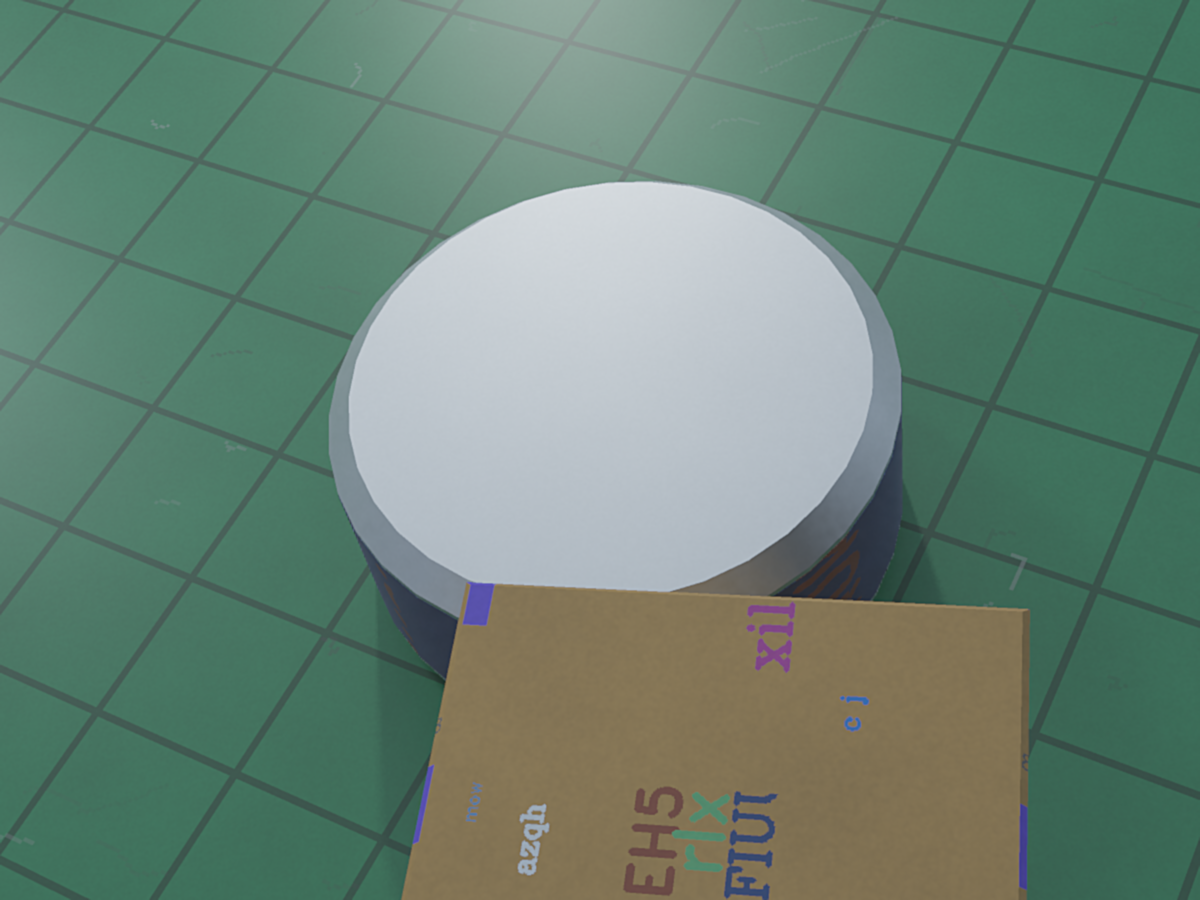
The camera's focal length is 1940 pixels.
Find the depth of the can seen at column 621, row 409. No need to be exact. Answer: 11 inches
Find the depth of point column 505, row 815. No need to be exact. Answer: 8 inches
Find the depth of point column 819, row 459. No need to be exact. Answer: 11 inches
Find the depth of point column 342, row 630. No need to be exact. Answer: 12 inches
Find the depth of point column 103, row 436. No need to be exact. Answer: 13 inches
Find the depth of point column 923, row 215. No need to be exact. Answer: 13 inches
